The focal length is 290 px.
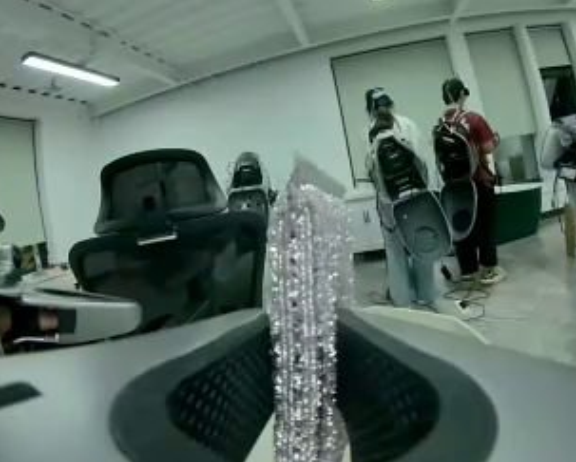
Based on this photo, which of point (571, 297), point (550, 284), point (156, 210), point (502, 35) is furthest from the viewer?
point (502, 35)

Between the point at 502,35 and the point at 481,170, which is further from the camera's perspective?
the point at 502,35

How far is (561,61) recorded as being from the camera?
239.7 centimetres

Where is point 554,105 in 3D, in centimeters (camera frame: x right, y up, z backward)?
(351.7, 149.6, -261.7)

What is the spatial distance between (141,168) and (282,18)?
293.6cm

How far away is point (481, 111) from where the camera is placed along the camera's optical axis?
2.785 meters

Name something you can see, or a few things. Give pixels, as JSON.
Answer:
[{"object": "scrubber", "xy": [308, 261]}]

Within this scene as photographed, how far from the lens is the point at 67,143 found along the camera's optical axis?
3.759 meters

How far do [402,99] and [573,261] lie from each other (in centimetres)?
255.4

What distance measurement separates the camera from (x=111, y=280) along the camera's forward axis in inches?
26.98

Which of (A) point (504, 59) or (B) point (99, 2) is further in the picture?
(A) point (504, 59)

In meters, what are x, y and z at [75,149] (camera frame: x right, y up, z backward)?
(-3.398, 1.137, -3.907)

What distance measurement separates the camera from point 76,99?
3.809 meters

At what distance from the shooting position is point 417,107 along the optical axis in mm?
3091

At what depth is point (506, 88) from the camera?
2.730m

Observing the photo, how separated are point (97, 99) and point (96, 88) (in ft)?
1.488

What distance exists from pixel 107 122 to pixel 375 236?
441.4 centimetres

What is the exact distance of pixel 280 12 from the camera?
8.169 feet
